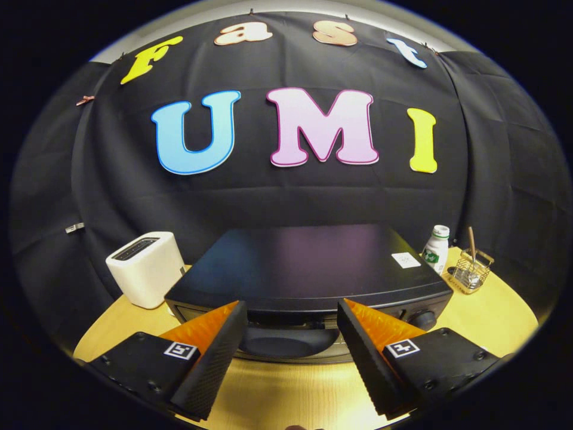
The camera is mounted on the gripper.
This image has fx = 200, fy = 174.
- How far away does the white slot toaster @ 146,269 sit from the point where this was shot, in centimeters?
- 34.4 cm
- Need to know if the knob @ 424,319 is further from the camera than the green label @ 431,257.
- no
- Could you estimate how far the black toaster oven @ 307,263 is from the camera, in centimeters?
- 23.6 cm
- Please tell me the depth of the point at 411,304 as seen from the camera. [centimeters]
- 14.4 cm
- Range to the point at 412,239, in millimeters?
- 709 mm
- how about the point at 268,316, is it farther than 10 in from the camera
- no
